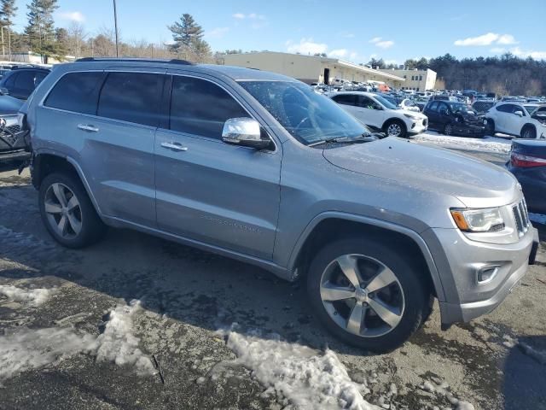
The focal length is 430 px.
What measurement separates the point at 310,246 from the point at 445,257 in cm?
96

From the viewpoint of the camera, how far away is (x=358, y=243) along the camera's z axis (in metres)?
2.85

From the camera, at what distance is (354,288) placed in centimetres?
294

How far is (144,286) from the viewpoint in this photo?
3.76 meters

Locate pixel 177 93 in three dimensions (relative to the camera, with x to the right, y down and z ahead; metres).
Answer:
(-0.80, -0.94, 3.61)

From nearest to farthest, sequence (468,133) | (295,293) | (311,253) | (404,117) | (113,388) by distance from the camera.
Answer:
(113,388)
(311,253)
(295,293)
(404,117)
(468,133)

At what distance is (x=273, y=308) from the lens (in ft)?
11.5

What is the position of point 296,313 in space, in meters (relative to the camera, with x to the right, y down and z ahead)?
(0.19, 0.88, 3.46)

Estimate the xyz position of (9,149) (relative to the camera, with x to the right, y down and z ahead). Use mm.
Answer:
(-4476, -950, 7301)

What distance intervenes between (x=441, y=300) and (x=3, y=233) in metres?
4.56

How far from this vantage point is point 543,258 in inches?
193

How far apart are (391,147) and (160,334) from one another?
2272 millimetres

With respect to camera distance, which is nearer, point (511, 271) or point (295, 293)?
point (511, 271)

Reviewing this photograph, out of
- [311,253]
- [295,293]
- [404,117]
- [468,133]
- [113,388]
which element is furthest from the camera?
[468,133]

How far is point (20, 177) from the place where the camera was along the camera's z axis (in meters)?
7.39

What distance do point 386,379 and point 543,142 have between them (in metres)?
4.49

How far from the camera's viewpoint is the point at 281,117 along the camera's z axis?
3.32 m

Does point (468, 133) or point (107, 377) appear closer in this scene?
point (107, 377)

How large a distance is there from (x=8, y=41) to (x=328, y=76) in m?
50.9

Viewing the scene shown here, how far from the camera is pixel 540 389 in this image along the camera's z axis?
2682mm

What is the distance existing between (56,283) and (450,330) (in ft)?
10.8

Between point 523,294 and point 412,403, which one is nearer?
point 412,403

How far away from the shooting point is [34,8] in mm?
72438
